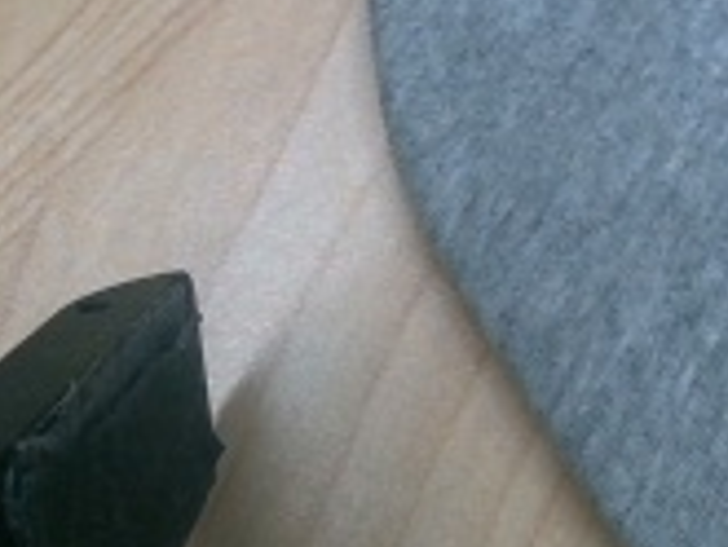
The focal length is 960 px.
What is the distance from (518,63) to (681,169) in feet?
0.08

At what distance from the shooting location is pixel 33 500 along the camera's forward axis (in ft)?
0.22

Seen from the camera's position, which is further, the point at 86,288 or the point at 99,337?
the point at 86,288

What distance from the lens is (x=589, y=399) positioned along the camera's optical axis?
4.01 inches

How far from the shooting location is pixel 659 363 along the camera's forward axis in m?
0.10

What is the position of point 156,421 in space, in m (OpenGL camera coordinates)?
(-0.017, -0.013, -0.084)

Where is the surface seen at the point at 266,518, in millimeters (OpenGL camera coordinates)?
(-10, -26, -102)

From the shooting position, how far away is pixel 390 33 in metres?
0.12

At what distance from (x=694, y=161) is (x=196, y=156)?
2.36 inches

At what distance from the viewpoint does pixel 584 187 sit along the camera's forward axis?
0.369 feet

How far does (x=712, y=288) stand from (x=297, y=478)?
51 mm

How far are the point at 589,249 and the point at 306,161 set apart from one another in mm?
36

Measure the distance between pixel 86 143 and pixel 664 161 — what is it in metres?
0.07

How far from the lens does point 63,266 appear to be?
11.6 cm

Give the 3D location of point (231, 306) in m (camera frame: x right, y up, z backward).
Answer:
(-0.014, -0.004, -0.112)

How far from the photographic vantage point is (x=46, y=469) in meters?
0.07

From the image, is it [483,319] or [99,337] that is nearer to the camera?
[99,337]

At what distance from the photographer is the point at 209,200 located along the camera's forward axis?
0.387 ft

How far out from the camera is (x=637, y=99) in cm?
11.7

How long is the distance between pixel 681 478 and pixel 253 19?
78mm

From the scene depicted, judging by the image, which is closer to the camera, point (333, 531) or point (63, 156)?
point (333, 531)
